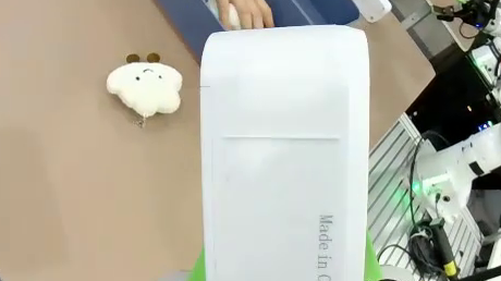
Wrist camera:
Euclidean distance the white digital clock located at 284,184 to the fluffy white plush located at 143,84 ... 0.43 meters.
camera-to-white digital clock located at 284,184 distance ... 0.10 meters.
the fluffy white plush located at 143,84 physical width ... 0.09 meters.
the fluffy white plush located at 143,84 observed depth ... 0.49 meters.
